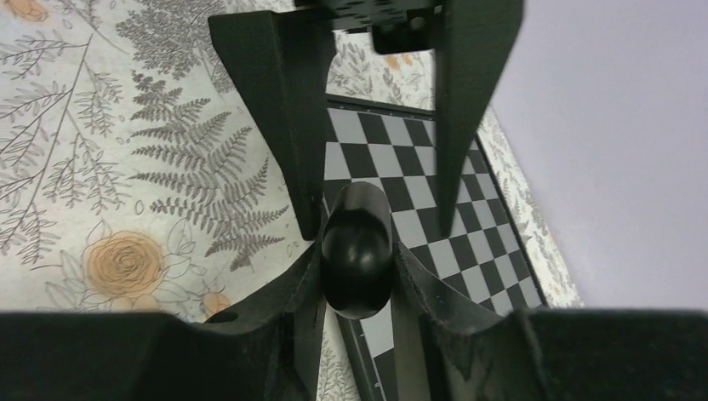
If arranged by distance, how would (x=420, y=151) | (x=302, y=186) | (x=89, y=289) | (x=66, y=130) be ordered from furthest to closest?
(x=420, y=151)
(x=66, y=130)
(x=89, y=289)
(x=302, y=186)

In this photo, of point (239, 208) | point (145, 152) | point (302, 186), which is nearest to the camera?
point (302, 186)

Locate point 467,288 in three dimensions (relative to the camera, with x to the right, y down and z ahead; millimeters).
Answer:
(115, 89, 369)

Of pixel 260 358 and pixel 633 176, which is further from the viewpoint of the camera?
pixel 633 176

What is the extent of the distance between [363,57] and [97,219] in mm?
339

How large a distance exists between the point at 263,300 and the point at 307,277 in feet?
0.060

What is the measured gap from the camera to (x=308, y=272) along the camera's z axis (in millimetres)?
107

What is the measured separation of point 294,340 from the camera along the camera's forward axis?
0.066 metres

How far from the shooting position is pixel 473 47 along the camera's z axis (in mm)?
106

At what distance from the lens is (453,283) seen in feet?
1.174

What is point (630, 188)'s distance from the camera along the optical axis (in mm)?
517

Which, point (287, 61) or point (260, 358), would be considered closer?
point (260, 358)

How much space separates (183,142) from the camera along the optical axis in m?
0.262

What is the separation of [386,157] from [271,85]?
25.5 cm

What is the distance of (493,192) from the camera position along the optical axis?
1.575 feet

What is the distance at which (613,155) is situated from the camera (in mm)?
525

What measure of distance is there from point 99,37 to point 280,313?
0.899ft

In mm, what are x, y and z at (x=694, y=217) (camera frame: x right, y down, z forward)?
(447, 22, 471)

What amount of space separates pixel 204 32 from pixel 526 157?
20.48 inches

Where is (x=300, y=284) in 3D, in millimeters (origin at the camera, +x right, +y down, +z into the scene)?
(-14, 22, 96)

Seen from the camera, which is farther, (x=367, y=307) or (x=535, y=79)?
(x=535, y=79)

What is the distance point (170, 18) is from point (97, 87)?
0.093 meters

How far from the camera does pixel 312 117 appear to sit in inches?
5.09
